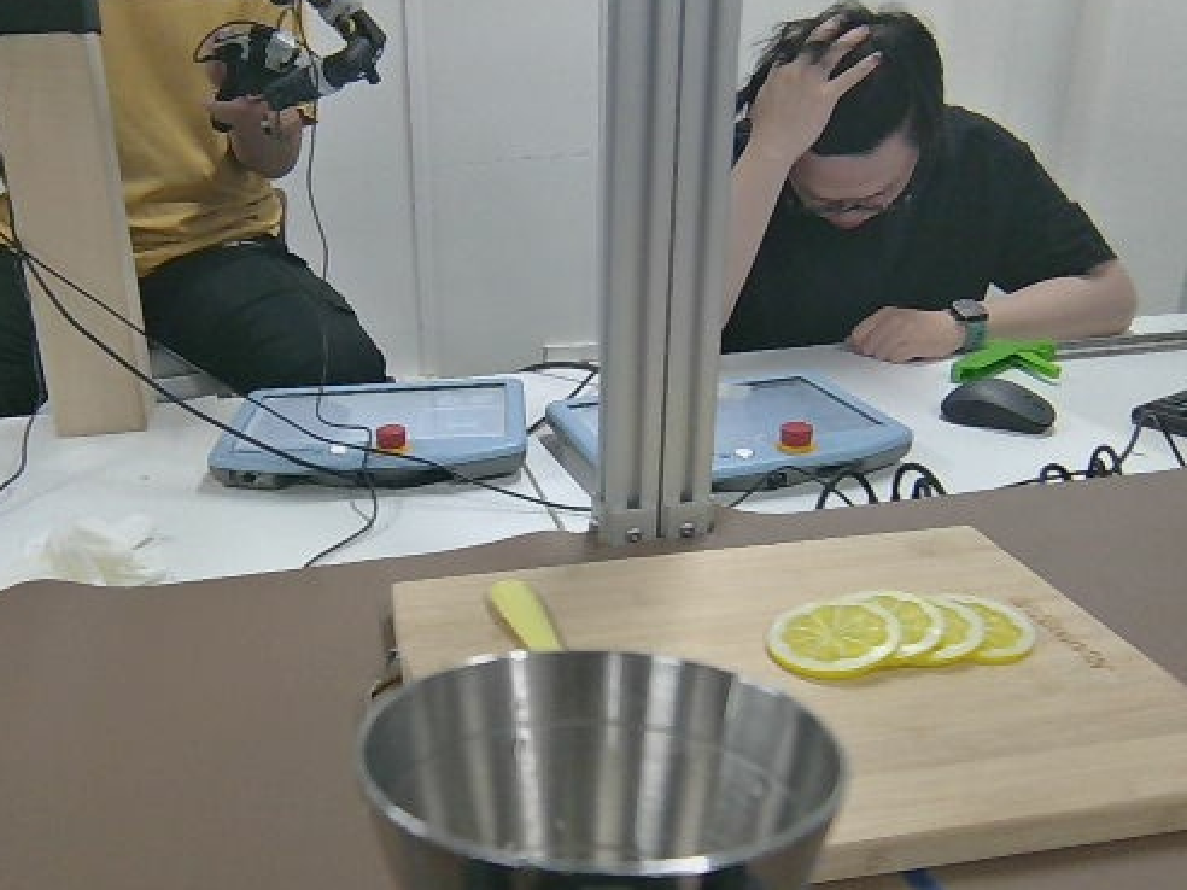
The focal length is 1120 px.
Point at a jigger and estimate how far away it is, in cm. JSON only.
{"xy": [601, 823], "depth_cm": 14.5}
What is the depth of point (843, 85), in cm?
120.3
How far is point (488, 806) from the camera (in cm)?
14.1
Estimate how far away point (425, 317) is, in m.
2.556
